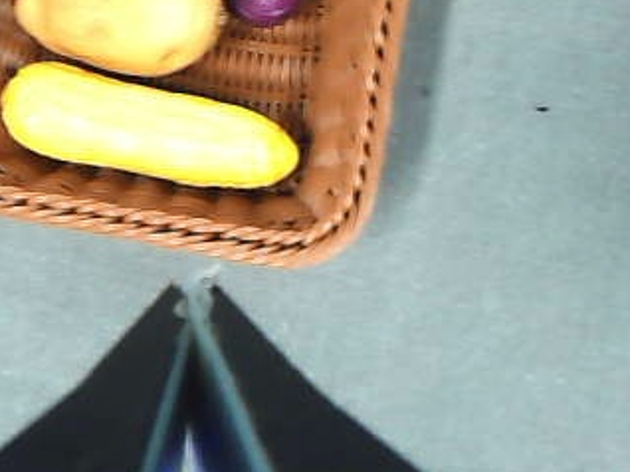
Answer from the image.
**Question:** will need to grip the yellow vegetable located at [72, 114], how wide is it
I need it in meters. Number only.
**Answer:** 0.037

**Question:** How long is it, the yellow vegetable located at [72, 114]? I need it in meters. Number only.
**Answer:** 0.129

